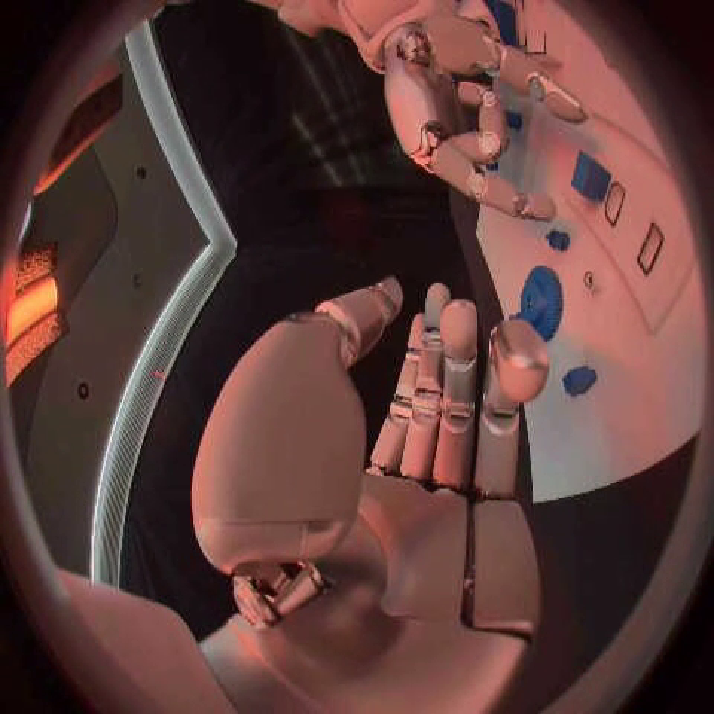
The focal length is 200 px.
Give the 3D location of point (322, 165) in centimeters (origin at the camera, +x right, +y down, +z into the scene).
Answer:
(-27.3, -103.4, 112.1)

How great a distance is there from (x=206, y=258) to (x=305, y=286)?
1096mm

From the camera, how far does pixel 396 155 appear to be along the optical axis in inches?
38.71

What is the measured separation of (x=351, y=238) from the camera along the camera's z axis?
1169 millimetres

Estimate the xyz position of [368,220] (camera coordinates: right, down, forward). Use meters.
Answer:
(0.037, -0.708, 1.205)

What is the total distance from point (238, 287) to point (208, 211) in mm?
696

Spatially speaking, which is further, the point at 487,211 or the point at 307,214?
the point at 307,214

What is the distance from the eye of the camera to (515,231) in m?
0.20

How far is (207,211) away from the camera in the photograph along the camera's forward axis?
1258 millimetres

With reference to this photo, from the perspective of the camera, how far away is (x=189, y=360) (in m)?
1.19

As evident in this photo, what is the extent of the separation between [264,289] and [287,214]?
1.909 ft

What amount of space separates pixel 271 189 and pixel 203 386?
49.40 inches

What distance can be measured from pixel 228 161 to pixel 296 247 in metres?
0.89

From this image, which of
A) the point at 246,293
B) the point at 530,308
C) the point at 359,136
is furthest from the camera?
the point at 246,293

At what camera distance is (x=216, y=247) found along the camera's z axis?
1412 mm

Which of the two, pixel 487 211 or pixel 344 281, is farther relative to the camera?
pixel 344 281

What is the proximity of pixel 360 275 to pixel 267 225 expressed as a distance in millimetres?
1109

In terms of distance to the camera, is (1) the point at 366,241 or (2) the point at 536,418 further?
(1) the point at 366,241

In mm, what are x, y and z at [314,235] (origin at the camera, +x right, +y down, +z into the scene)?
(-336, -683, 1305)

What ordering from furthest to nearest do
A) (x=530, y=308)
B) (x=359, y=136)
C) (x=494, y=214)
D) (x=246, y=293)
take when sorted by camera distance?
1. (x=246, y=293)
2. (x=359, y=136)
3. (x=494, y=214)
4. (x=530, y=308)

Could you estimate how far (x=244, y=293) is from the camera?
1283mm

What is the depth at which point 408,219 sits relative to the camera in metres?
1.11

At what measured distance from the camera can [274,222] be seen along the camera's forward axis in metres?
1.47
